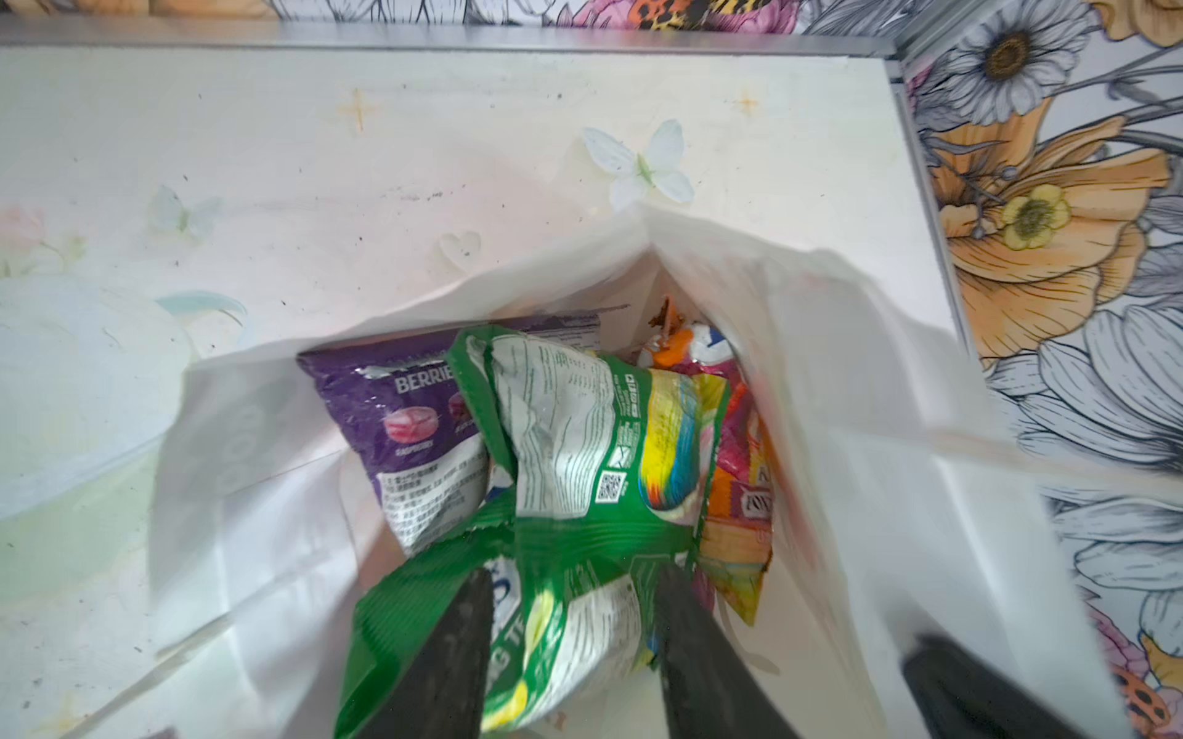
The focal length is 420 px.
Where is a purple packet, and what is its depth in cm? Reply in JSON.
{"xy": [410, 416], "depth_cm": 13.1}
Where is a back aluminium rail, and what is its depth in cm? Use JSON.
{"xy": [448, 36], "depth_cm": 38.2}
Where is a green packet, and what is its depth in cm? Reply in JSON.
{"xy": [577, 435], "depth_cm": 13.9}
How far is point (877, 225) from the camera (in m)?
0.453
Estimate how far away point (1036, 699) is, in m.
0.077
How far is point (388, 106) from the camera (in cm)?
35.0
